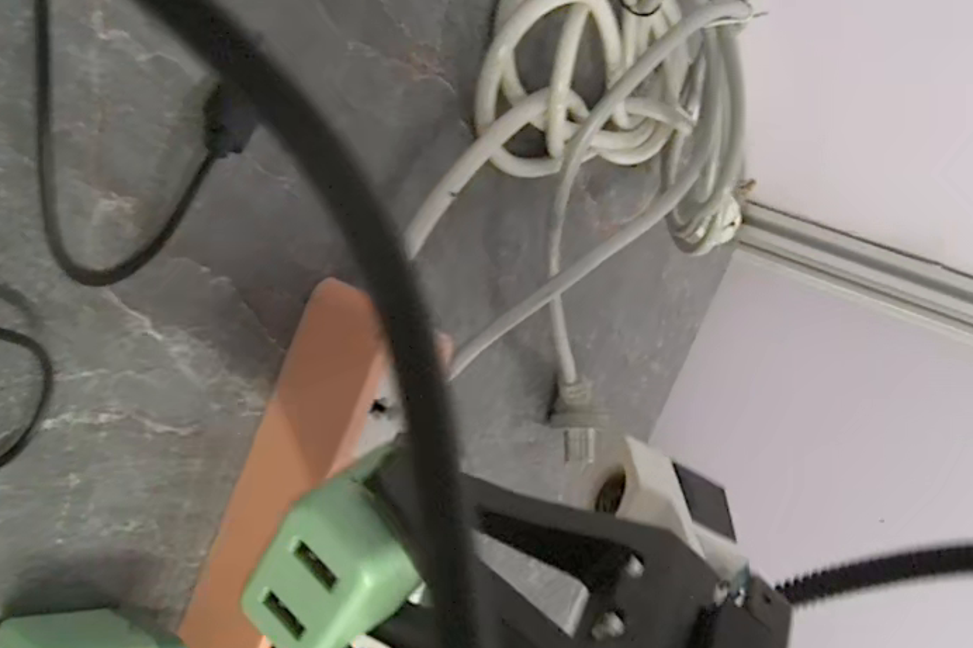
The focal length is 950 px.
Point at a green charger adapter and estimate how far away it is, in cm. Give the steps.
Location: (326, 579)
Edges: (297, 504), (385, 618)
Size in pixels = √((385 - 297)² + (618 - 504)²) = 144 px
Real size ≈ 3.0 cm
Depth = focal length · real size / size in pixels = 950 · 3.0 / 144 = 19.8 cm
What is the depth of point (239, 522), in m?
0.309
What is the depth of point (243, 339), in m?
0.290
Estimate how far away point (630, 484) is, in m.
0.228
